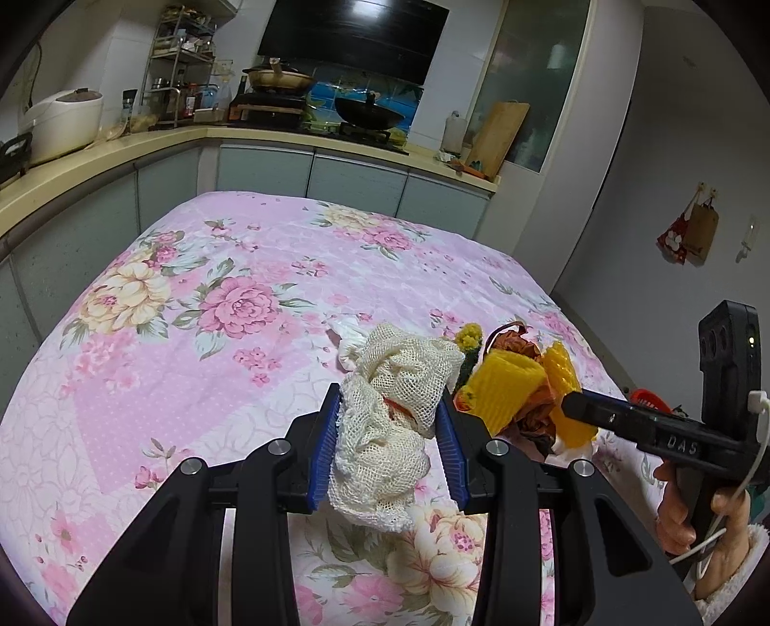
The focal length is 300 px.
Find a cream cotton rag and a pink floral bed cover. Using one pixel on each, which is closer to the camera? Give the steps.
Cream cotton rag: pixel (380, 459), depth ≈ 9.3 cm
Pink floral bed cover: pixel (198, 344), depth ≈ 19.8 cm
Depths: 9.3 < 19.8
Answer: cream cotton rag
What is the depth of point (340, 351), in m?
0.232
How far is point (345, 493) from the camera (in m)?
0.091
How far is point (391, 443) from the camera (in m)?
0.096
